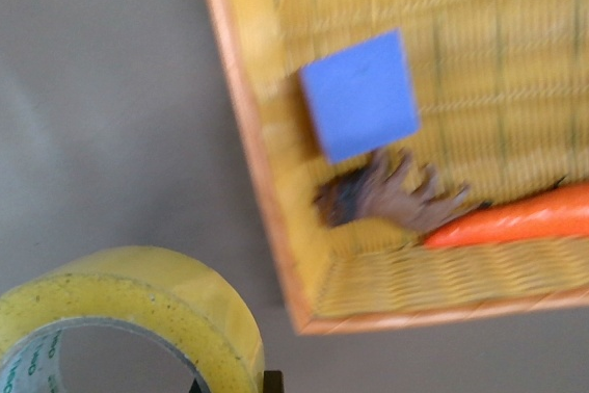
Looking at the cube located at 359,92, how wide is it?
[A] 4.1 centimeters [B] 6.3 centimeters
[B] 6.3 centimeters
